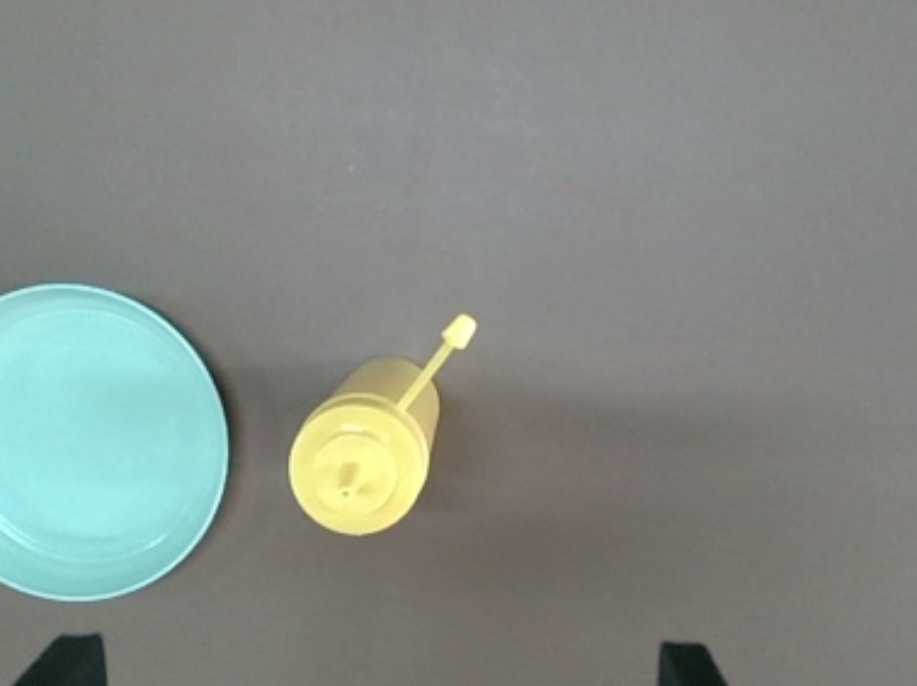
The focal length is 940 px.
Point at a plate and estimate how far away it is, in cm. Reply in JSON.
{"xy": [71, 442], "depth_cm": 59.2}
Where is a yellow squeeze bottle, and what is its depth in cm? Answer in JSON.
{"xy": [362, 447], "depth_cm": 41.9}
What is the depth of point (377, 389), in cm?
47.2
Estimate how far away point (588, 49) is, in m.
0.568
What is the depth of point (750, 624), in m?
0.596
